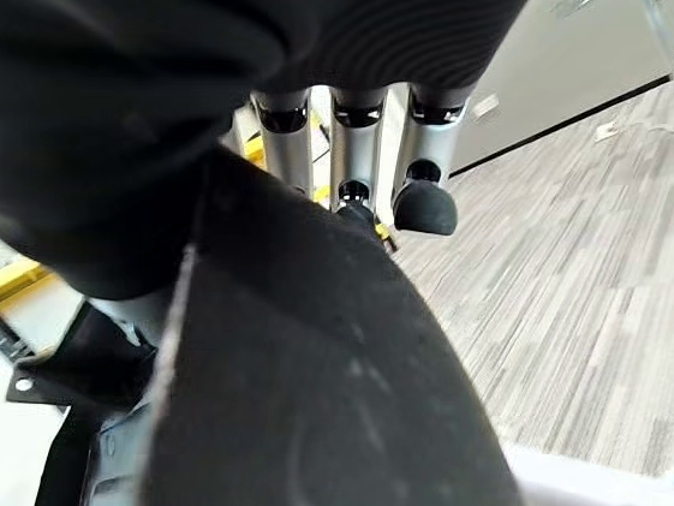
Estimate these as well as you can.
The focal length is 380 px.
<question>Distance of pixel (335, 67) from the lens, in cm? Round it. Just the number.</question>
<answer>8</answer>
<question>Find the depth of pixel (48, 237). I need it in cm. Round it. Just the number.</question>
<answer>6</answer>
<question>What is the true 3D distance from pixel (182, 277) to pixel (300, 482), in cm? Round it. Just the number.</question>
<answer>3</answer>
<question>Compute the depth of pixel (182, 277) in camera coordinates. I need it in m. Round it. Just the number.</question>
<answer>0.06</answer>
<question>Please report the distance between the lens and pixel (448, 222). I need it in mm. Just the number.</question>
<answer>136</answer>
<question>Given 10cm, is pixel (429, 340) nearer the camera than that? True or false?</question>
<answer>true</answer>
